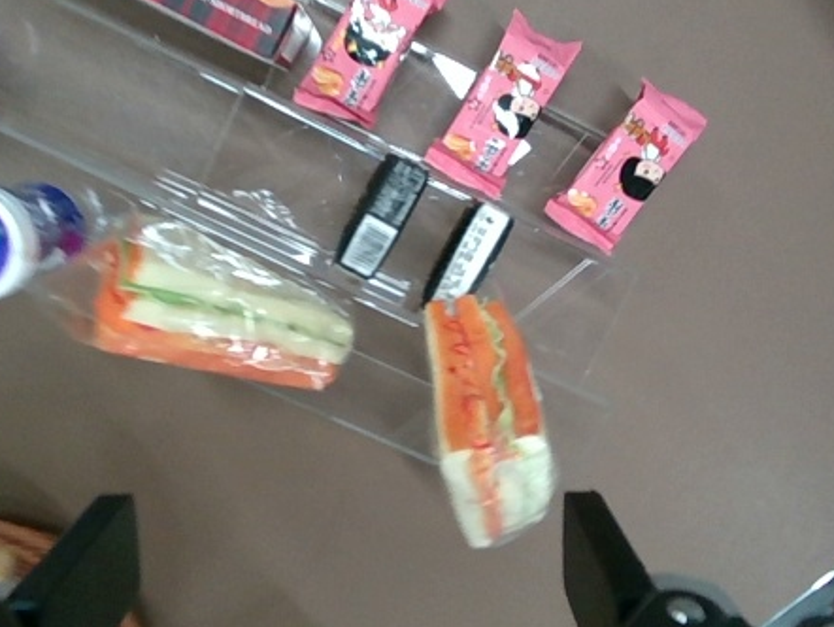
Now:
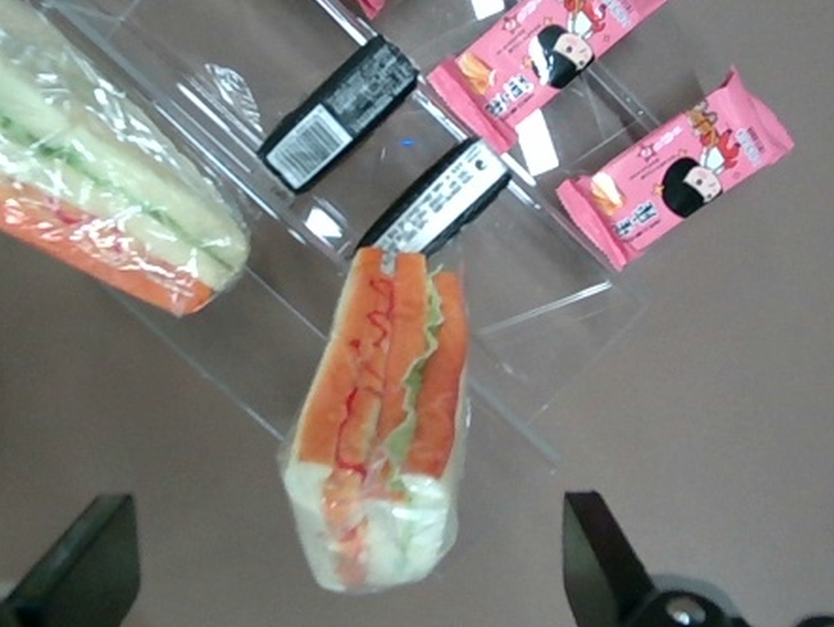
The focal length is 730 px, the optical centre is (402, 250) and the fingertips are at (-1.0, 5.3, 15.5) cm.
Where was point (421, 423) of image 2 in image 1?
[516, 406]
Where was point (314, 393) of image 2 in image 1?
[441, 408]
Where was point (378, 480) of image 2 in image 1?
[501, 449]
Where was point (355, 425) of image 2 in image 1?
[474, 420]
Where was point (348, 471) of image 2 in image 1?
[481, 449]
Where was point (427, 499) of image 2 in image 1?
[536, 450]
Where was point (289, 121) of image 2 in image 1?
[349, 231]
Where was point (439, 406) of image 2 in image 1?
[522, 392]
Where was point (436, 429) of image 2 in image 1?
[526, 407]
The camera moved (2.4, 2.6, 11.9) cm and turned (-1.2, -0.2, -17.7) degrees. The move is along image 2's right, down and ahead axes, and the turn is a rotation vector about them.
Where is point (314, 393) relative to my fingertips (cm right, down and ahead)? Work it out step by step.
Same point in image 1: (441, 408)
Lens distortion: small
With the camera's turn undone = (441, 408) rotated by (1.2, 0.2, 17.7) degrees = (396, 397)
Parallax in x = 396 - 314 = 82 px
Pixels from centre = 396 - 402 = -6 px
Depth = (focal length * move right - pixels from centre * move ahead) / parallax = (730 * 2.4 - (-6) * 11.9) / 82 = (1752 - (-71.4)) / 82 = 1823.4 / 82 = 22.2 cm
Right of the camera = (x - centre x) * depth / focal length = (314 - 402) * 22.2 / 730 = -2.7 cm
Down from the camera = (y - centre y) * depth / focal length = (393 - 250) * 22.2 / 730 = 4.3 cm
From the fingertips = (right, down, depth) - fingertips = (-2.7, 4.3, 22.2) - (-1.0, 5.3, 15.5) = (-1.7, -1.0, 6.7) cm
Would the fingertips close on that exact spot? no
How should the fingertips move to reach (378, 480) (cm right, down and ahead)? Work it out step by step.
Same point in image 1: (501, 449)
Lens distortion: small
With the camera's turn undone = (501, 449) rotated by (1.2, 0.2, 17.7) degrees = (440, 454)
Parallax in x = 440 - 378 = 62 px
Pixels from centre = 440 - 402 = 38 px
Depth = (focal length * move right - pixels from centre * move ahead) / parallax = (730 * 2.4 - 38 * 11.9) / 62 = (1752 - 452.2) / 62 = 1299.8 / 62 = 21.0 cm
Right of the camera = (x - centre x) * depth / focal length = (378 - 402) * 21.0 / 730 = -0.7 cm
Down from the camera = (y - centre y) * depth / focal length = (480 - 250) * 21.0 / 730 = 6.6 cm
From the fingertips = (right, down, depth) - fingertips = (-0.7, 6.6, 21.0) - (-1.0, 5.3, 15.5) = (0.3, 1.3, 5.5) cm
Would the fingertips close on that exact spot? no
